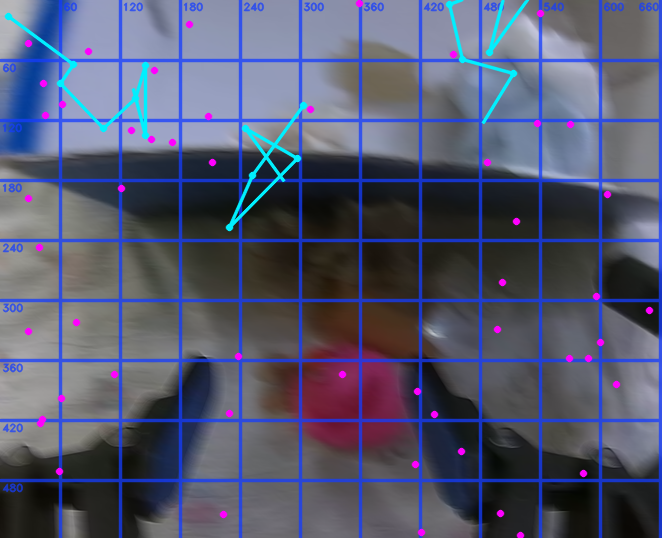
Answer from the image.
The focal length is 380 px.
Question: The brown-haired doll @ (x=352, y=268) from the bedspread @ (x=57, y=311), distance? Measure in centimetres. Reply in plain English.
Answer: ~14.3 cm

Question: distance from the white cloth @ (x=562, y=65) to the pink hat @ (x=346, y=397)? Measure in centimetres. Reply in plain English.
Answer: It's about 16.7 cm.

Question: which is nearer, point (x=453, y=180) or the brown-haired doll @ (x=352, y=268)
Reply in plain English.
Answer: That's point (x=453, y=180).

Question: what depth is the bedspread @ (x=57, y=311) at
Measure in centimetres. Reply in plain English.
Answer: It's 14.7 cm away.

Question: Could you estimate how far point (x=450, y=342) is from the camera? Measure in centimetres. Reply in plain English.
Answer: Depth: 17.3 cm.

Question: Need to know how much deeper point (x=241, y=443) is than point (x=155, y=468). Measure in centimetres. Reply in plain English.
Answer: Roughly 8.4 cm farther from the camera.

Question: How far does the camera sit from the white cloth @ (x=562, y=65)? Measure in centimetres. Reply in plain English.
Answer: Somewhere near 12.6 cm.

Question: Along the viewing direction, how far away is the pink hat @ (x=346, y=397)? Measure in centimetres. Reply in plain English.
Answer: The depth is 13.2 cm.

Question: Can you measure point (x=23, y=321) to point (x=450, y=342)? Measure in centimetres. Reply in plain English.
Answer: Just about 21.3 cm.

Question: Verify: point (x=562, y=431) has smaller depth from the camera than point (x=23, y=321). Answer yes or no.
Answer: no

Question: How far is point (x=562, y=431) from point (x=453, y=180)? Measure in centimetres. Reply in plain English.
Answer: Approximately 17.6 cm.

